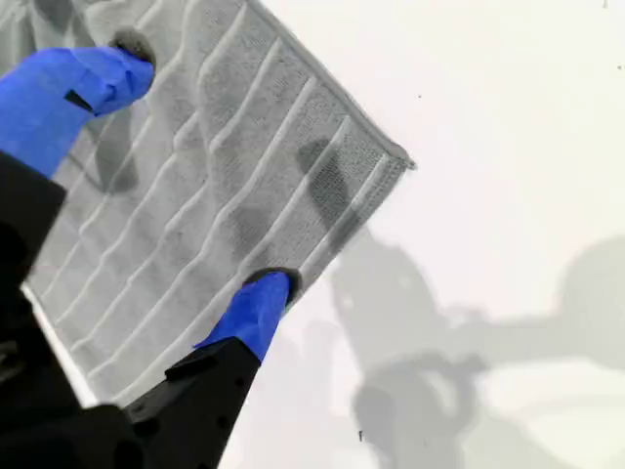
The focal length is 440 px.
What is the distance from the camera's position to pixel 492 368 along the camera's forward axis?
6.82 inches

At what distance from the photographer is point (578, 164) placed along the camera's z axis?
147 mm

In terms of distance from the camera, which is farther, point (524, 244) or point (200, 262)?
point (200, 262)

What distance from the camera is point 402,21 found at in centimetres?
17.3

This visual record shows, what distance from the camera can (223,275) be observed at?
22.0 centimetres

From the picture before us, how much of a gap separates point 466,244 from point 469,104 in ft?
0.173

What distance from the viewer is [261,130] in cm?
19.5

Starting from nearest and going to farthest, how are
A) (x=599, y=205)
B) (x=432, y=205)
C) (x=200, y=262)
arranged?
(x=599, y=205) < (x=432, y=205) < (x=200, y=262)

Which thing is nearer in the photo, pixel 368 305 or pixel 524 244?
pixel 524 244

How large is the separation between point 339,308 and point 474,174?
8.5 centimetres

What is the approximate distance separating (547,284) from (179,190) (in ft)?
0.552

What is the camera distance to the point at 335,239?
0.636 feet

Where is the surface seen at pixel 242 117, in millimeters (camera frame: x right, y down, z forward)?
(-33, -52, 196)

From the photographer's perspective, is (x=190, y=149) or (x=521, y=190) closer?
(x=521, y=190)

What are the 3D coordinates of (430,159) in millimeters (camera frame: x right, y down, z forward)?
(45, -29, 174)

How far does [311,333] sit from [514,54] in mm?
147

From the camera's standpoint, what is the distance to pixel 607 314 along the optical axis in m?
0.149

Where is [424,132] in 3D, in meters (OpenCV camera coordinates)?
(0.043, -0.040, 0.174)

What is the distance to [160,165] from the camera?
221 mm

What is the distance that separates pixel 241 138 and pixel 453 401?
0.145 meters

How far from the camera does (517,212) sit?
0.526 feet

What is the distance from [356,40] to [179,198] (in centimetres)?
11.3

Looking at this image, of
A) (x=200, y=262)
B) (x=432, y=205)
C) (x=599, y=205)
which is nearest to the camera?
(x=599, y=205)
